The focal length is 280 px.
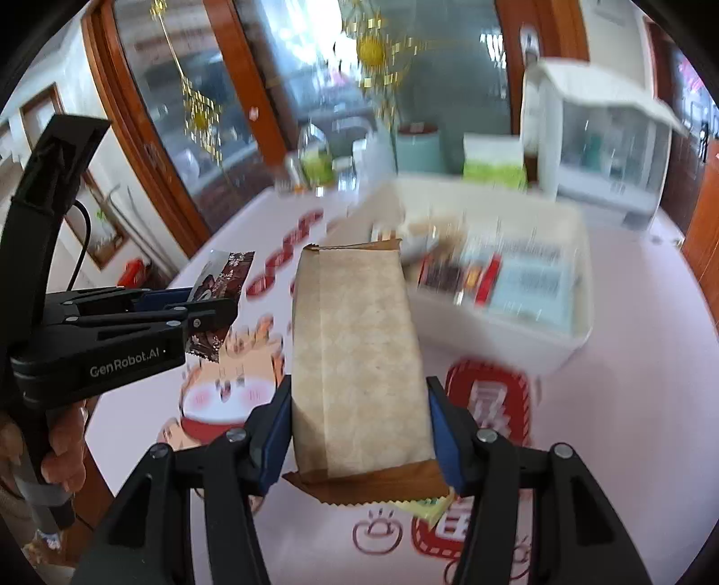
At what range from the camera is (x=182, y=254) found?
1.233 metres

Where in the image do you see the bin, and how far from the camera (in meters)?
[517, 333], 0.200 meters

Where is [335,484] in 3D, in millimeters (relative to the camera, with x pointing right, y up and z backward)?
(-9, -64, -86)

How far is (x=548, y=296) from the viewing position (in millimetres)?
203

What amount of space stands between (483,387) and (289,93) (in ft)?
2.423

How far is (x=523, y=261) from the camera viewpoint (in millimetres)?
242

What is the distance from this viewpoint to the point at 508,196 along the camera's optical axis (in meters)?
0.327

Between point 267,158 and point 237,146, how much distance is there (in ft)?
0.594

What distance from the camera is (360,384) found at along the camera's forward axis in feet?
0.338

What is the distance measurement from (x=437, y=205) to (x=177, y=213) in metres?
1.194

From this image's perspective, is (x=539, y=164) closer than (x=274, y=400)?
No

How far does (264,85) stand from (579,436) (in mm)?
892

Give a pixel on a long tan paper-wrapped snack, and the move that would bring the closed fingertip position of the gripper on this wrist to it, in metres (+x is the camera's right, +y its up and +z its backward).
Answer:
[357,356], offset (-0.002, 0.018, 0.020)

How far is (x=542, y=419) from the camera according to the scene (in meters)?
0.207

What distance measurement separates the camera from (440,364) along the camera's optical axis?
277 millimetres

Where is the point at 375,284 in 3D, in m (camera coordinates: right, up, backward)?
(0.007, 0.012, -0.128)

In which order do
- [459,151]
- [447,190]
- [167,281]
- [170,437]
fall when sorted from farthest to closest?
1. [167,281]
2. [459,151]
3. [447,190]
4. [170,437]

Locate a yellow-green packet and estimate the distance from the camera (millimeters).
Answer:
[427, 506], 177 millimeters

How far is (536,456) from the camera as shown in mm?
66

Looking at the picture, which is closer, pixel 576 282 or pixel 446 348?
pixel 576 282
